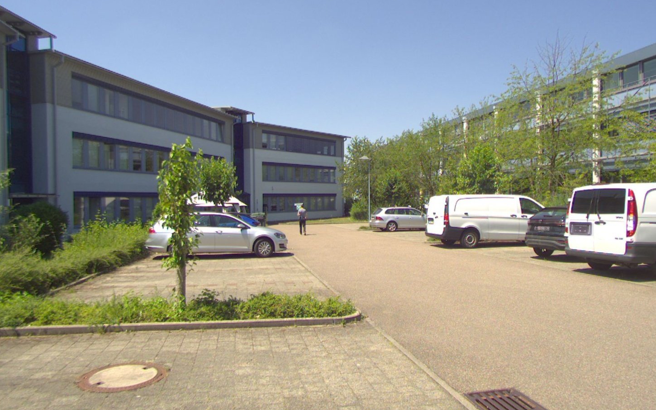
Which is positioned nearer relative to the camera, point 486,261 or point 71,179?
point 486,261

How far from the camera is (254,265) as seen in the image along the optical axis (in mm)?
12128

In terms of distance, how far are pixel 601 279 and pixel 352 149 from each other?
3683cm

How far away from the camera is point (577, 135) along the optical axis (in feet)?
85.8

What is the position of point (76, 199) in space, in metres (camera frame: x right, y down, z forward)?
(-15.49, -0.33, 27.35)

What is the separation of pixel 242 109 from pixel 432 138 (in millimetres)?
18510

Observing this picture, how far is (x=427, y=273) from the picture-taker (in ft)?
33.3

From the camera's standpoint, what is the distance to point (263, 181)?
46.3m

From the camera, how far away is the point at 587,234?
973 cm

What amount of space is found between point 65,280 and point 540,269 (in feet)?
33.5

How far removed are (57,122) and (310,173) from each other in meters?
31.0

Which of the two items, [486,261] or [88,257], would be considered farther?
[486,261]

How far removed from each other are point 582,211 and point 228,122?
35.8m

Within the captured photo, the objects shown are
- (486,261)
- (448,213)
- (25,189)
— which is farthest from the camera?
(25,189)

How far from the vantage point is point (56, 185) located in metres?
23.3

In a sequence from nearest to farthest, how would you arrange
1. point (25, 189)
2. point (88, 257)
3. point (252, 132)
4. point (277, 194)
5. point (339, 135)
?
point (88, 257)
point (25, 189)
point (252, 132)
point (277, 194)
point (339, 135)

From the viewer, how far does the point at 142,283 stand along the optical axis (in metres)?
9.13

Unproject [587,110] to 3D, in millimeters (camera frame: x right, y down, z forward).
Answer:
(15236, -5340, 26629)

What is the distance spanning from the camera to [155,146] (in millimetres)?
31443

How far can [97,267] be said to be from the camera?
35.4 ft

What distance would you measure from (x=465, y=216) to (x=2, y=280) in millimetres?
13505

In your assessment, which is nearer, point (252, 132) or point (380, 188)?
point (380, 188)

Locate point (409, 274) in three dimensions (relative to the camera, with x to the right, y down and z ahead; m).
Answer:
(1.80, 1.49, 9.98)
